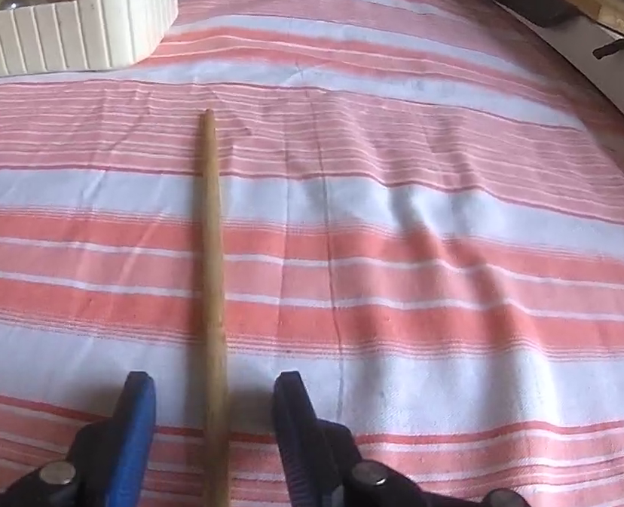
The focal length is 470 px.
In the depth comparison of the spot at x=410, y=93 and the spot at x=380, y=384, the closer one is the spot at x=380, y=384.
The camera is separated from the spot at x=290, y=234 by 7 inches.
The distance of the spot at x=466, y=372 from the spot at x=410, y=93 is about 7 inches.
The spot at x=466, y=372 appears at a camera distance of 5 inches.
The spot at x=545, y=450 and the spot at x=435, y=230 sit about 4 inches from each other.
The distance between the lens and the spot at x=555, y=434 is 5 inches.
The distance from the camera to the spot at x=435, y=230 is 7 inches.
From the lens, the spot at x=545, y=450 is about 5 inches away.
